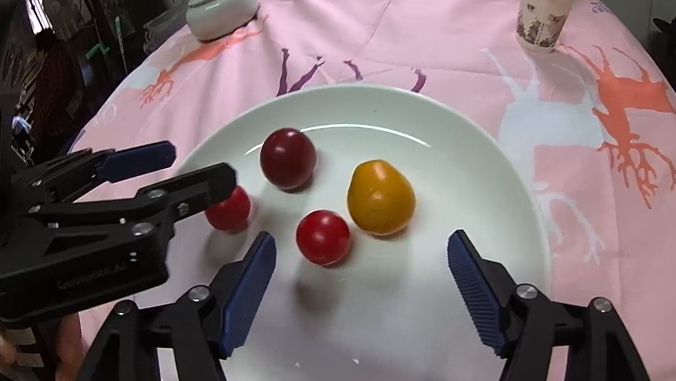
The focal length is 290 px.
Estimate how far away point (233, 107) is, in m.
0.28
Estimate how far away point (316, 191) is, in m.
0.20
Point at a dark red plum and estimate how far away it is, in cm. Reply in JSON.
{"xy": [288, 158], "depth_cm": 17.9}
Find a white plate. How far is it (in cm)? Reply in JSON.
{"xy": [414, 323], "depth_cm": 13.6}
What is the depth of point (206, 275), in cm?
16.4
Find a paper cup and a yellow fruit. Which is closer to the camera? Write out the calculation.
Paper cup: at (544, 13), depth ≈ 23.5 cm
Yellow fruit: at (380, 197), depth ≈ 15.1 cm
Comparison: 15.1 < 23.5
Answer: yellow fruit
